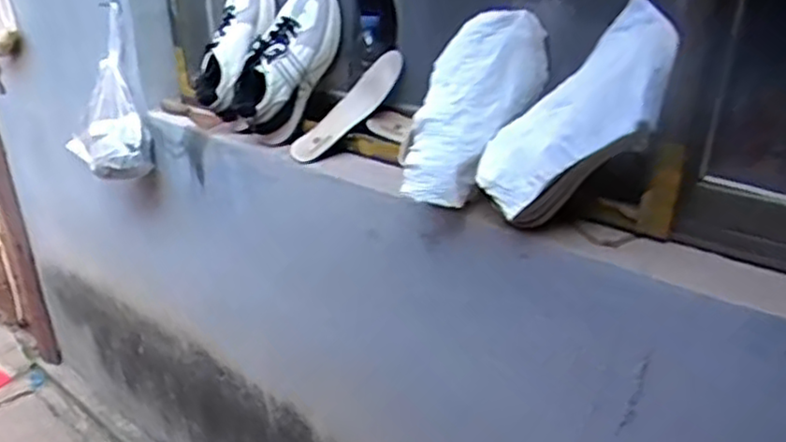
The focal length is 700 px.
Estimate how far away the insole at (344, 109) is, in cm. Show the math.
Edges: (298, 162), (403, 58)
True span parallel to the image plane: about 24.6 cm
Apparent span = sqrt((403 - 298)^2 + (162 - 58)^2) = 148 px
Depth = focal length * true span / apparent span = 700 * 24.6 / 148 = 116.4 cm
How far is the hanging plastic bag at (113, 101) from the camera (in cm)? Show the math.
Edges: (100, 3), (140, 177)
True span parallel to the image plane: about 36.2 cm
Apparent span = sqrt((140 - 100)^2 + (177 - 3)^2) = 179 px
Depth = focal length * true span / apparent span = 700 * 36.2 / 179 = 141.6 cm
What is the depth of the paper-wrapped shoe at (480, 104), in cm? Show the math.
Edges: (532, 12), (406, 196)
True span parallel to the image plane: about 29.2 cm
Apparent span = sqrt((532 - 406)^2 + (196 - 12)^2) = 223 px
Depth = focal length * true span / apparent span = 700 * 29.2 / 223 = 91.7 cm
